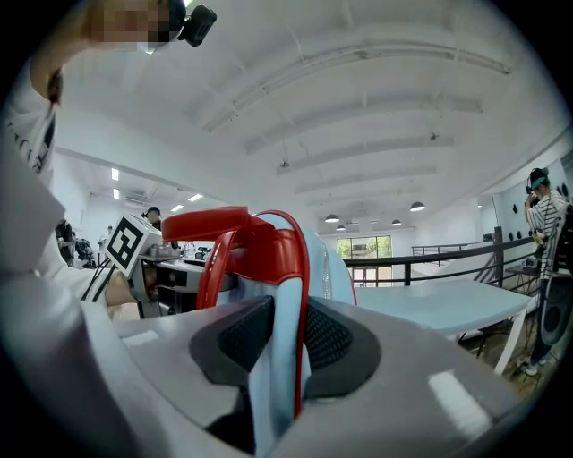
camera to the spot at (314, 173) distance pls 5.00 m from the camera.
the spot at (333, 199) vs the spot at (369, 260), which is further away the spot at (333, 199)
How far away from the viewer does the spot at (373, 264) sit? Looks like 1.34 m.
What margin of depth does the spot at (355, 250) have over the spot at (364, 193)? Something like 2.22 m.
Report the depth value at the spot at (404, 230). Somewhere near 6.87 m.
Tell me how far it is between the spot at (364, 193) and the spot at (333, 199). I get 1.60 m.
